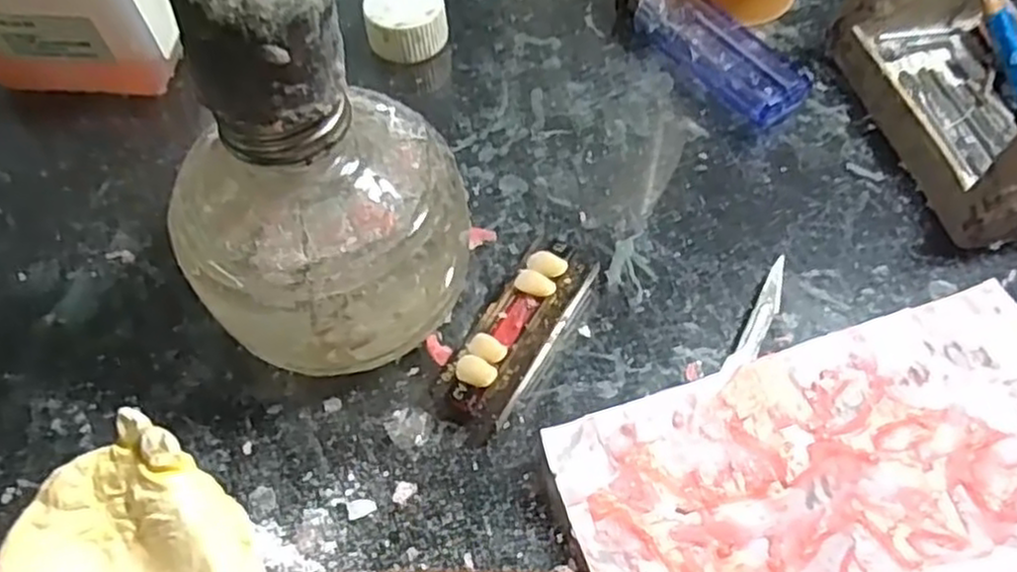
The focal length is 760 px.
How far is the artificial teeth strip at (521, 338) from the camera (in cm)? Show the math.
Edges: (577, 249), (457, 424)
True size ≈ 6.1 cm
Apparent size = √((577 − 457)² + (424 − 249)²) = 212 px
Depth = focal length × true size ÷ apparent size = 760 × 6.1 ÷ 212 = 21.9 cm
